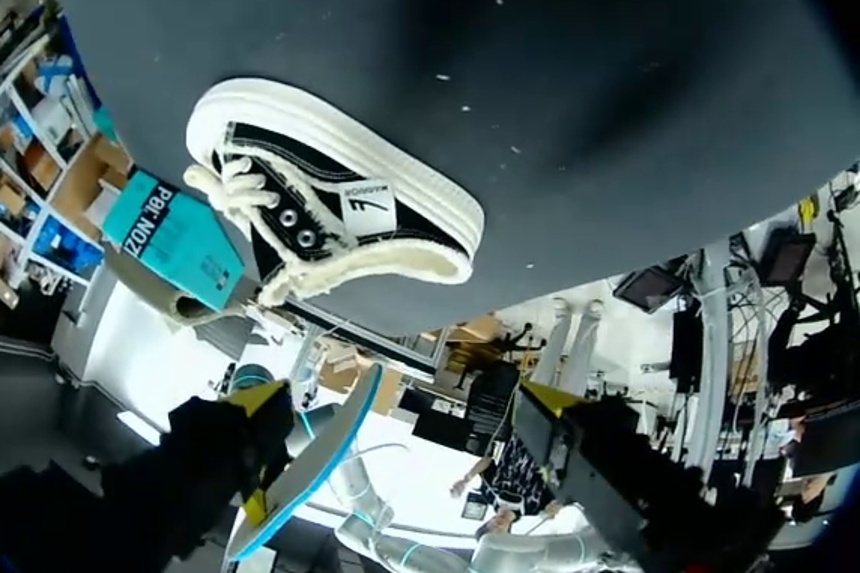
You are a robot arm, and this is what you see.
Q1. Set the gripper width for the small printed tag at <370, 197>: how wide is it?
A) 2.0 inches
B) 3.0 inches
C) 1.3 inches
A1. C

Q2. Between the shoe at <334, 205> and the small printed tag at <370, 197>, how far is it?
A) 0.4 inches
B) 0.9 inches
A2. B

Q3. How far away does the shoe at <334, 205> sit from the point where this was shot?
A) 12.2 inches
B) 7.7 inches
C) 19.2 inches
A3. B

